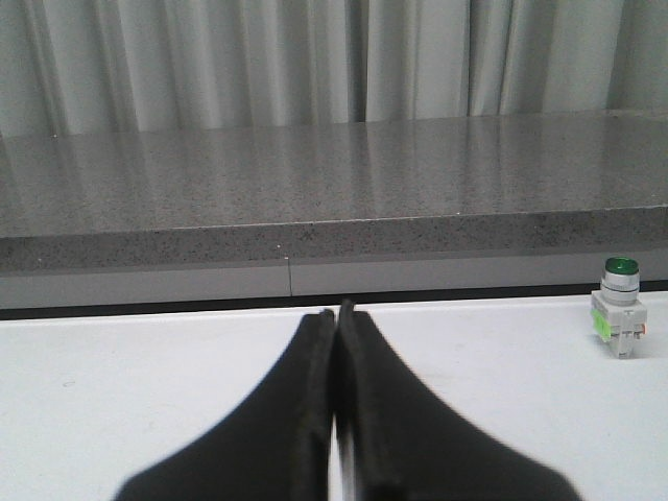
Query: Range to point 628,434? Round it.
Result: about 14in
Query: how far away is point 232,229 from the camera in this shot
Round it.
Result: about 20in
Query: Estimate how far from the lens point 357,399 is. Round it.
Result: about 3in
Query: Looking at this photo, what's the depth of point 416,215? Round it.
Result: about 20in
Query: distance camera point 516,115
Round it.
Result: about 42in
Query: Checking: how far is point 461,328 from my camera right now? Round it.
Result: about 19in
